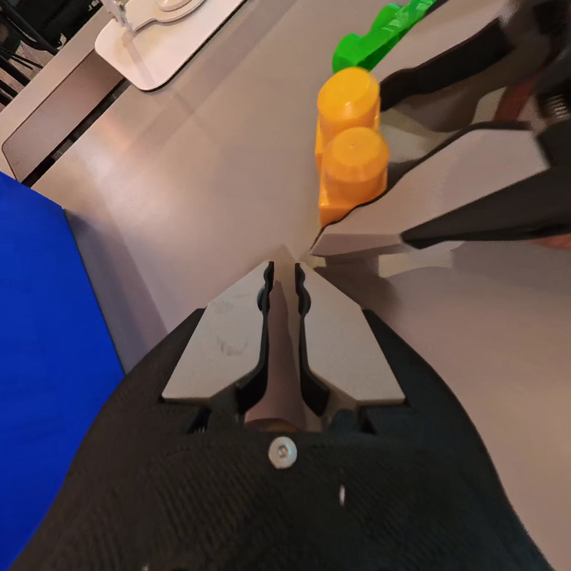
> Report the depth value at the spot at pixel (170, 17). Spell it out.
two hundred sixty-two millimetres
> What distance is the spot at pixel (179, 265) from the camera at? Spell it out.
one hundred ninety-five millimetres
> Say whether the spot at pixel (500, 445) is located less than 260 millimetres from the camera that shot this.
yep
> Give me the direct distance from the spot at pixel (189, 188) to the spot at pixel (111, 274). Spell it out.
one hundred three millimetres
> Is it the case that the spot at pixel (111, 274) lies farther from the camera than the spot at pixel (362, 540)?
yep
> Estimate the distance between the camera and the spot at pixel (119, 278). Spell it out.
two hundred eight millimetres
